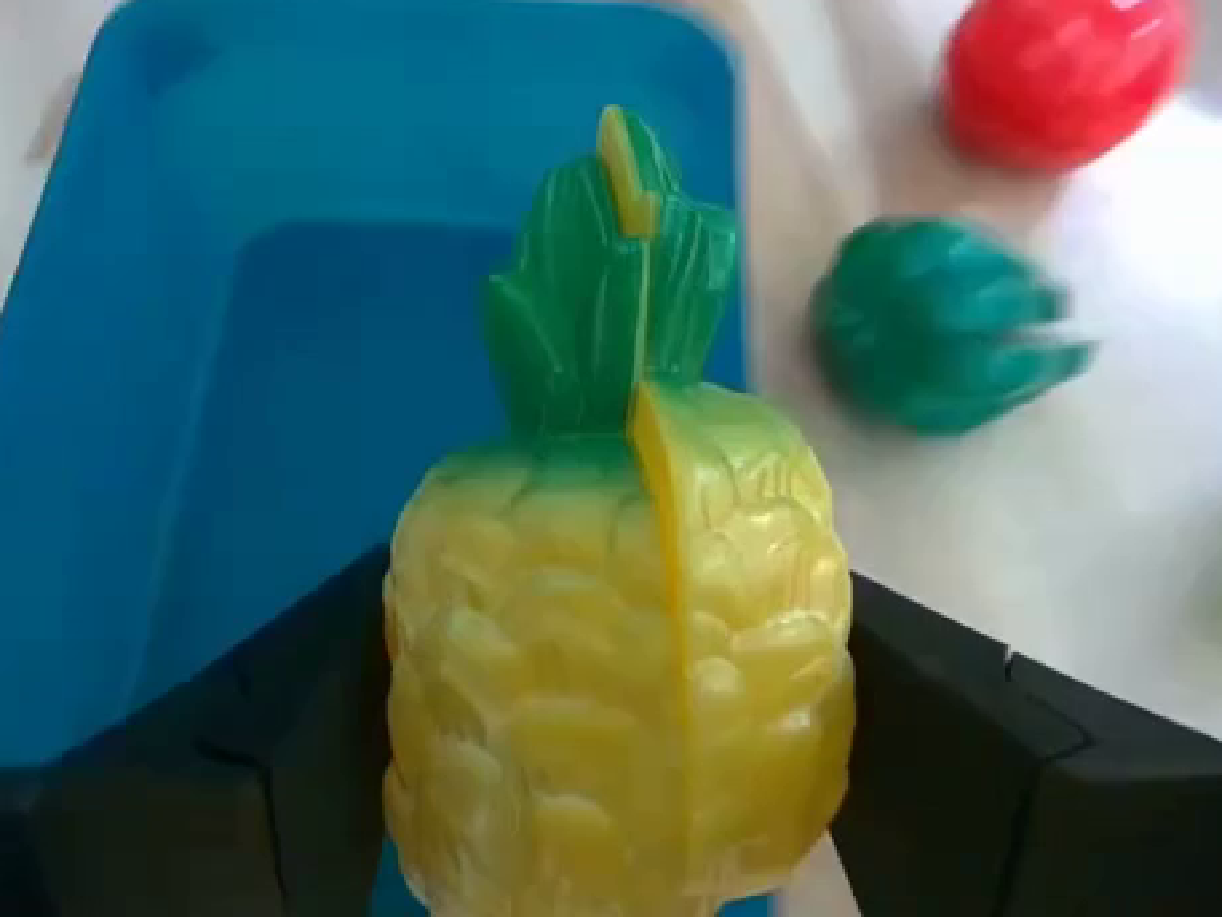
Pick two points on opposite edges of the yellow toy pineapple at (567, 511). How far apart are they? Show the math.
True size ≈ 3.9 cm
Edge pixels: (402, 511), (830, 511)
Size in pixels = 830 − 402 = 428 px
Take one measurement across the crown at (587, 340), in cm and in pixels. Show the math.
True size ≈ 3.0 cm
Edge pixels: (531, 442), (678, 179)
Size in pixels = √((678 − 531)² + (442 − 179)²) = 301 px
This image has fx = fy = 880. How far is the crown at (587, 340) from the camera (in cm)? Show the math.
Depth = focal length × true size / size in pixels = 880 × 3.0 / 301 = 8.8 cm
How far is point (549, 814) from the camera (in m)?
0.071
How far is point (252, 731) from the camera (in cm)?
6.3
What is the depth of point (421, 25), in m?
0.177
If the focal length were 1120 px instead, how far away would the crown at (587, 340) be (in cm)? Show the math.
Depth = focal length × true size / size in pixels = 1120 × 3.0 / 301 = 11.2 cm
